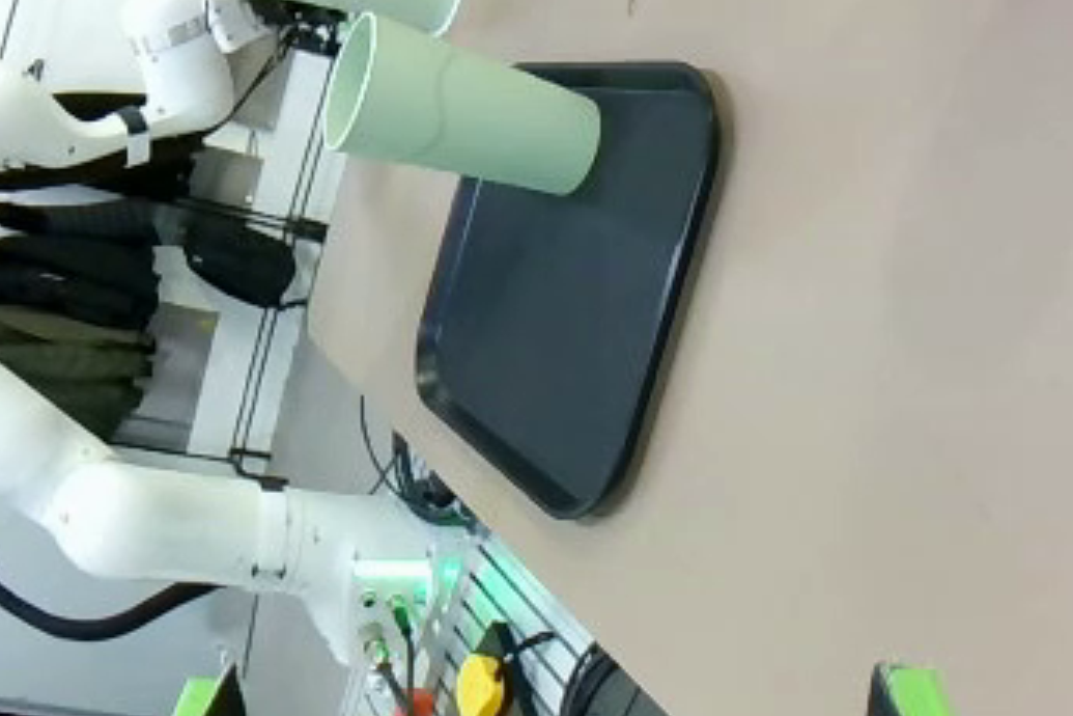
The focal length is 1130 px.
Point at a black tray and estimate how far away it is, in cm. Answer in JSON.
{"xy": [558, 291], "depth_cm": 71.3}
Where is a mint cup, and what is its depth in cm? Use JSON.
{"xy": [412, 98], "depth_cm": 62.8}
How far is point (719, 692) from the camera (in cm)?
50.0
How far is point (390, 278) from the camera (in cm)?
102.5
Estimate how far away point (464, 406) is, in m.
0.809
